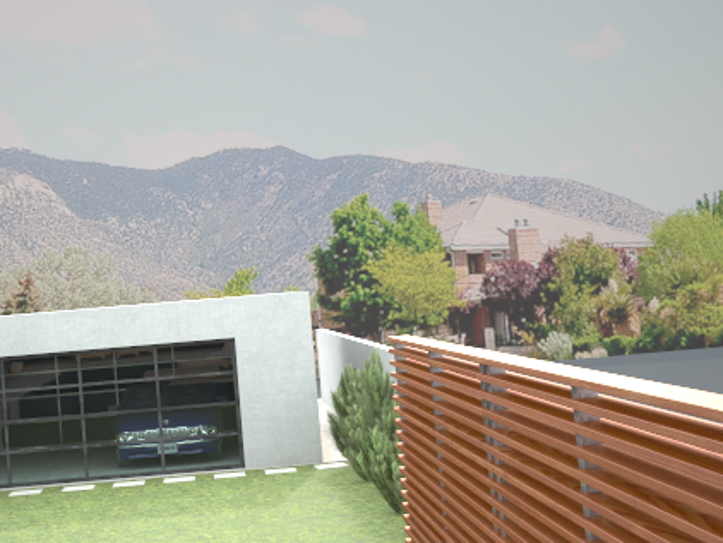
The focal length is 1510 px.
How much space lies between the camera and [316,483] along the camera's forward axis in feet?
72.7

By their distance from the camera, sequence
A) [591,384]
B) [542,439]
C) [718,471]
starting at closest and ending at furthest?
[718,471] < [591,384] < [542,439]

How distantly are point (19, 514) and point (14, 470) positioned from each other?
3.47 metres

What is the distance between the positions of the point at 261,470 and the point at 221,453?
0.76m

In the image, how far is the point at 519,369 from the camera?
21.3 ft

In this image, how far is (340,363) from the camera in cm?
3225

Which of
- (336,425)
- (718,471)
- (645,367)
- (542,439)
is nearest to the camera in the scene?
(718,471)

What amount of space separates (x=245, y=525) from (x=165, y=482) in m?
5.44

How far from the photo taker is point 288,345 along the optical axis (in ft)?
81.4

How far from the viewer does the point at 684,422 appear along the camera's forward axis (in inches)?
181

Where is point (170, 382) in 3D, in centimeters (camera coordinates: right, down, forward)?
(-313, 182, 2475)

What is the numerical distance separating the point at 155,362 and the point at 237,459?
6.81ft

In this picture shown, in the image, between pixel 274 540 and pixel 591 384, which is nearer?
pixel 591 384

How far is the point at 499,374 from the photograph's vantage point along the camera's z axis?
7.36 metres

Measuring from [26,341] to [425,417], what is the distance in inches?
629

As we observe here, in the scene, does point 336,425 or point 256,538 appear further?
point 336,425

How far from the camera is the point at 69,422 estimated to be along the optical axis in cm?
2458

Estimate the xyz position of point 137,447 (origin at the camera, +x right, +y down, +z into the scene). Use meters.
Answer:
(-3.65, 2.87, 24.68)

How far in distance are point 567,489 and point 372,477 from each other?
47.9ft

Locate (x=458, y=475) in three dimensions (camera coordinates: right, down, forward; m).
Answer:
(0.52, 1.11, 8.44)

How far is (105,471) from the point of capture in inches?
969

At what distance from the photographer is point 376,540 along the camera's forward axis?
54.8 feet
